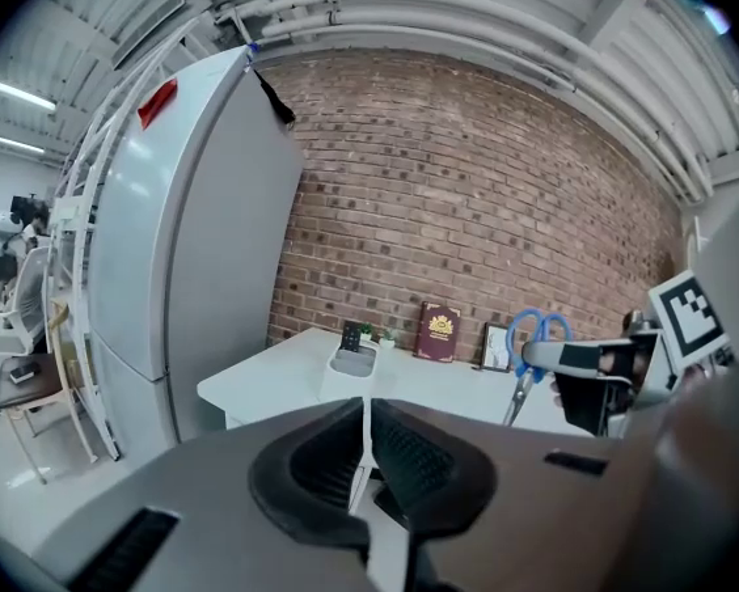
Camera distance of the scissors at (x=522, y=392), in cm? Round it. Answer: about 17 cm
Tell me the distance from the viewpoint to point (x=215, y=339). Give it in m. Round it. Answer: about 0.51 m
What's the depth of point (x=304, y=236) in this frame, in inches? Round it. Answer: about 34 in
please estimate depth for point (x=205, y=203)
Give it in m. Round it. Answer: about 0.38 m
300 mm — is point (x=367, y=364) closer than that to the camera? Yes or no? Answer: no
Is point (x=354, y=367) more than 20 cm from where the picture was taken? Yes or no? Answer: yes
